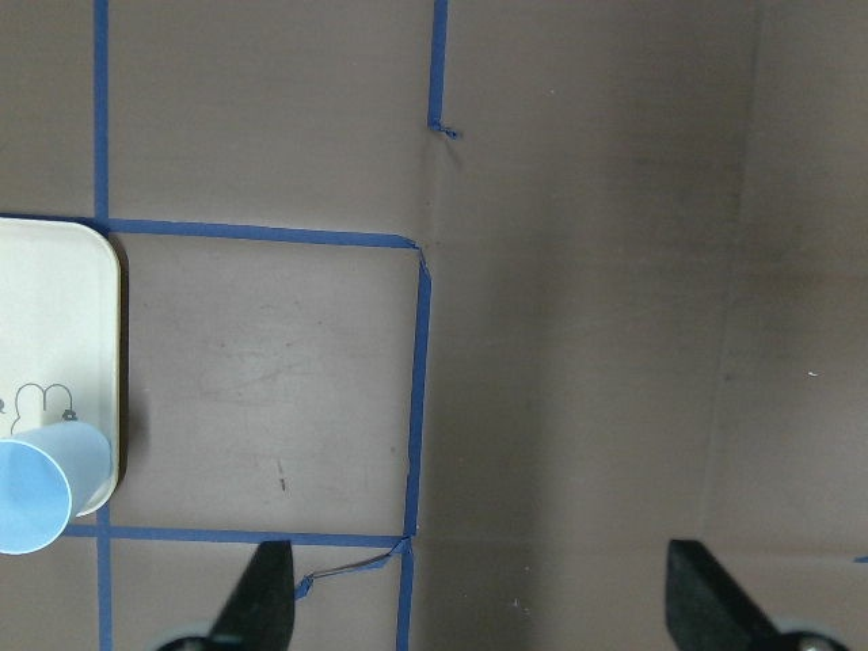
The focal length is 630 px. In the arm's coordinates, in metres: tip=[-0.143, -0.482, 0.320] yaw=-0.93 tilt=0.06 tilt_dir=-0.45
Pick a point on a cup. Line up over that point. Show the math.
Cup: pixel (44, 498)
Spot straight below the gripper: (434, 366)
Error right in the picture ≈ -0.290 m
Error up in the picture ≈ -0.088 m
Picture right, in the arm's axes = (cos(yaw), sin(yaw)) = (cos(-0.93), sin(-0.93)) = (0.598, -0.802)
Picture up, in the arm's axes = (-sin(yaw), cos(yaw)) = (0.802, 0.598)
Move = error right * picture right + error up * picture up = -0.290 * (0.598, -0.802) + (-0.088) * (0.802, 0.598) = (-0.244, 0.180) m
New position = tip + move = (-0.143, -0.482) + (-0.244, 0.180) = (-0.387, -0.302) m
Distance to move = sqrt((-0.244)^2 + 0.180^2) = 0.303 m
Lined up to begin with (within 0.02 m)? 0.303 >= 0.02, so no
